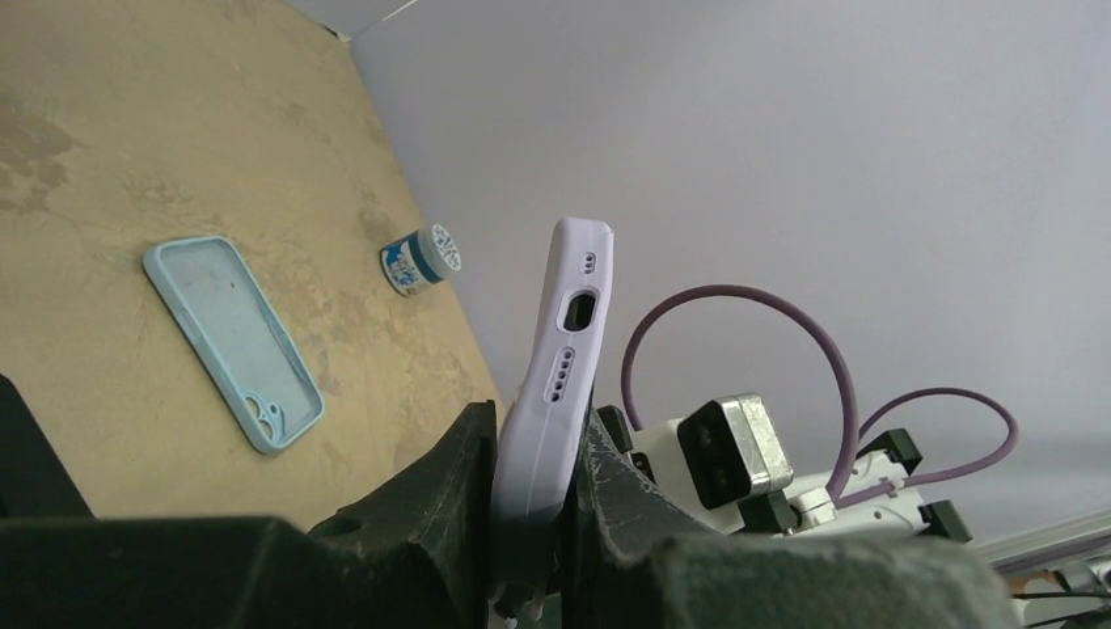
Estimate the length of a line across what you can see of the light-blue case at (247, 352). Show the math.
True size: about 15.4 cm
Edge pixels: (178, 240), (298, 435)
Size in the image = sqrt((298 - 178)^2 + (435 - 240)^2) = 229 px
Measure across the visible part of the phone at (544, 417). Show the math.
True size: about 1.2 cm
Edge pixels: (510, 410), (582, 426)
Size in the image = sqrt((582 - 510)^2 + (426 - 410)^2) = 74 px
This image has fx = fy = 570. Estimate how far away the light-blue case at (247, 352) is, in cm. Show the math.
Depth = focal length * true size / size in the image = 570 * 15.4 / 229 = 38.3 cm
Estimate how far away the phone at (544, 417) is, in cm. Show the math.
Depth = focal length * true size / size in the image = 570 * 1.2 / 74 = 9.2 cm
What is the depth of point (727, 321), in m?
0.77
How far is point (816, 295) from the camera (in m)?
0.74
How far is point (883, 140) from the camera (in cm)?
71.2
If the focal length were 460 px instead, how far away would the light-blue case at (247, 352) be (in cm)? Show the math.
Depth = focal length * true size / size in the image = 460 * 15.4 / 229 = 30.9 cm
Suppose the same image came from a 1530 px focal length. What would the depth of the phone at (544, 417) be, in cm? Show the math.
Depth = focal length * true size / size in the image = 1530 * 1.2 / 74 = 24.8 cm
